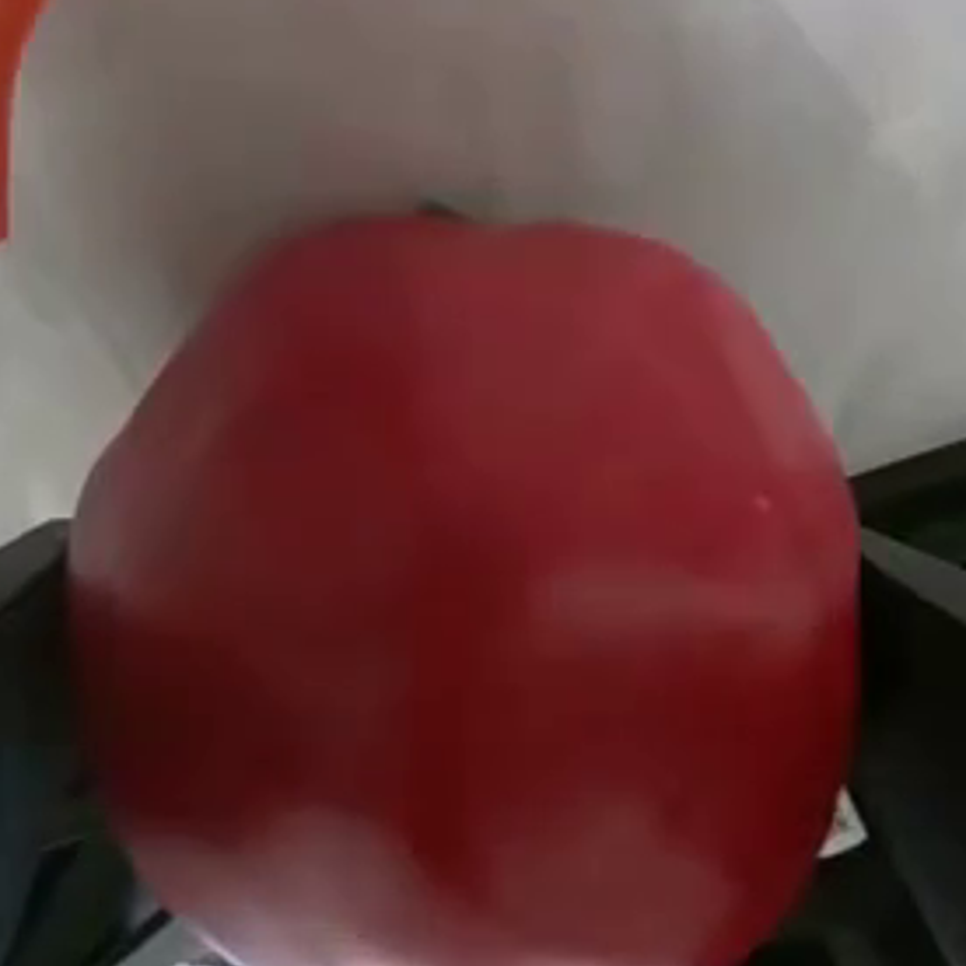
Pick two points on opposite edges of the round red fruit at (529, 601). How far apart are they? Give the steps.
True span ≈ 6.1 cm
Edge pixels: (71, 601), (855, 601)
Span in the image = 855 − 71 = 784 px
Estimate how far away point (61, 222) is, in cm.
10.2
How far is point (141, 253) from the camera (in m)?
0.107
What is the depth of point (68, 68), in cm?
8.9
